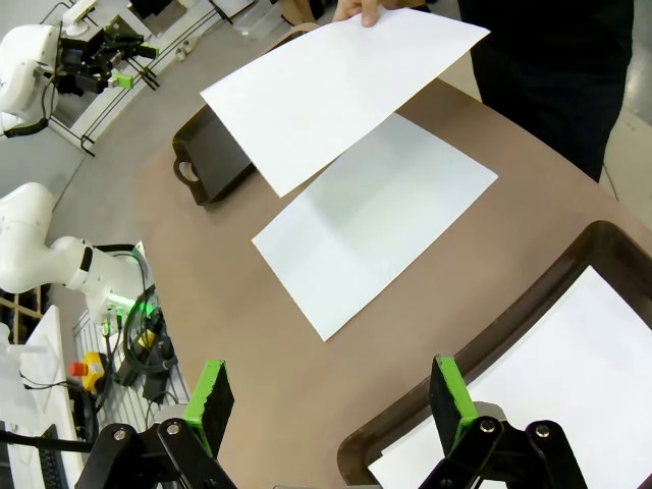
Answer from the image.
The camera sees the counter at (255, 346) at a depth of 47.5 centimetres.
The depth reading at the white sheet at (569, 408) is 28.0 centimetres.
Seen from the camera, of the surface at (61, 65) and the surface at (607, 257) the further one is the surface at (61, 65).
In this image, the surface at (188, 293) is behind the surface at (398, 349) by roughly 17.9 centimetres.
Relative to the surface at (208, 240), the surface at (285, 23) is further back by 212.1 centimetres.
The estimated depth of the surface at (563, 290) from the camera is 32.7 centimetres.
